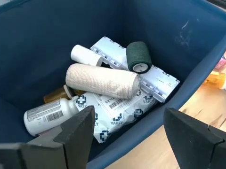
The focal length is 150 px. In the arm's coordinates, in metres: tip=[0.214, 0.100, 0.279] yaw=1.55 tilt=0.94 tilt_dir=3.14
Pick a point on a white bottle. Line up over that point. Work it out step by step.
White bottle: pixel (50, 115)
Where the gripper would land: (123, 163)
Offset right in the picture ≈ -0.168 m
Offset up in the picture ≈ 0.095 m
Picture right, in the arm's axes = (cos(yaw), sin(yaw)) = (cos(1.55), sin(1.55)) = (0.021, 1.000)
Picture up, in the arm's axes = (-sin(yaw), cos(yaw)) = (-1.000, 0.021)
Move = offset right × picture right + offset up × picture up = -0.168 × (0.021, 1.000) + 0.095 × (-1.000, 0.021) = (-0.099, -0.166) m
Target = tip + move = (0.214, 0.100) + (-0.099, -0.166) = (0.115, -0.066) m
Distance to move = √((-0.099)² + (-0.166)²) = 0.193 m
Lined up to begin with (within 0.02 m)? 0.193 ≥ 0.02, so no
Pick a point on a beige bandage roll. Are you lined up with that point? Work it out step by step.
Beige bandage roll: pixel (102, 80)
Where the gripper would land: (123, 163)
Offset right in the picture ≈ -0.041 m
Offset up in the picture ≈ 0.135 m
Picture right, in the arm's axes = (cos(yaw), sin(yaw)) = (cos(1.55), sin(1.55)) = (0.021, 1.000)
Picture up, in the arm's axes = (-sin(yaw), cos(yaw)) = (-1.000, 0.021)
Move = offset right × picture right + offset up × picture up = -0.041 × (0.021, 1.000) + 0.135 × (-1.000, 0.021) = (-0.136, -0.038) m
Target = tip + move = (0.214, 0.100) + (-0.136, -0.038) = (0.078, 0.062) m
Distance to move = √((-0.136)² + (-0.038)²) = 0.141 m
Lined up (within 0.02 m)? 0.141 ≥ 0.02, so no
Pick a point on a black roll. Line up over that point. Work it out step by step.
Black roll: pixel (138, 56)
Where the gripper would land: (123, 163)
Offset right in the picture ≈ 0.033 m
Offset up in the picture ≈ 0.175 m
Picture right, in the arm's axes = (cos(yaw), sin(yaw)) = (cos(1.55), sin(1.55)) = (0.021, 1.000)
Picture up, in the arm's axes = (-sin(yaw), cos(yaw)) = (-1.000, 0.021)
Move = offset right × picture right + offset up × picture up = 0.033 × (0.021, 1.000) + 0.175 × (-1.000, 0.021) = (-0.174, 0.037) m
Target = tip + move = (0.214, 0.100) + (-0.174, 0.037) = (0.040, 0.137) m
Distance to move = √((-0.174)² + 0.037²) = 0.178 m
Lined up to begin with (within 0.02 m)? 0.178 ≥ 0.02, so no
